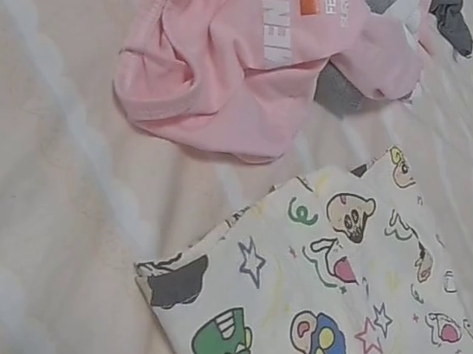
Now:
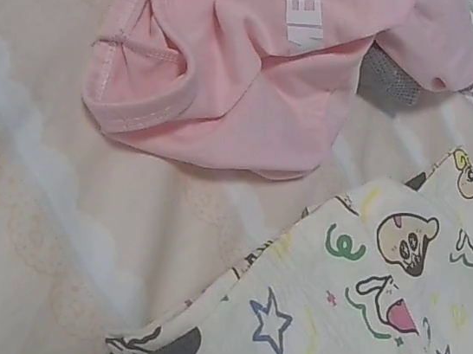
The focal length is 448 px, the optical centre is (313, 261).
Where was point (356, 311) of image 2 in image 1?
[310, 264]
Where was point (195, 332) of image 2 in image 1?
[204, 258]
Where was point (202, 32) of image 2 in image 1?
[199, 47]
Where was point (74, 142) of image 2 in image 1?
[109, 126]
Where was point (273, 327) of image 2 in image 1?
[253, 265]
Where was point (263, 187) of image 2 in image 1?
[242, 168]
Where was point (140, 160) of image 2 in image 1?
[156, 142]
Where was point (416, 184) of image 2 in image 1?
[359, 172]
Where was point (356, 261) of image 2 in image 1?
[310, 226]
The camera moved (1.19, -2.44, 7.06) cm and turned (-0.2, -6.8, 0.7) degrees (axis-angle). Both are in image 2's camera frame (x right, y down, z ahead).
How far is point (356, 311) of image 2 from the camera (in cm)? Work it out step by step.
Same point in image 1: (310, 264)
Lens distortion: small
With the camera's turn undone = (310, 264) rotated by (0.2, 6.8, -0.7) degrees = (363, 262)
Parallax in y = 262 - 311 = -49 px
Pixels from centre = 262 - 261 = 1 px
Depth = (focal length * move down - pixels from centre * move ahead) / parallax = (448 * (-2.44) - 1 * 7.06) / (-49) = (-1093.12 - 7.06) / (-49) = -1100.18 / (-49) = 22.5 cm
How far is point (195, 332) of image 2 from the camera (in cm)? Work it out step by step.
Same point in image 1: (204, 258)
Lens distortion: small
With the camera's turn undone = (204, 258) rotated by (0.2, 6.8, -0.7) degrees = (259, 257)
Parallax in y = 257 - 332 = -75 px
Pixels from centre = 257 - 261 = -4 px
Depth = (focal length * move down - pixels from centre * move ahead) / parallax = (448 * (-2.44) - (-4) * 7.06) / (-75) = (-1093.12 - (-28.24)) / (-75) = -1064.88 / (-75) = 14.2 cm
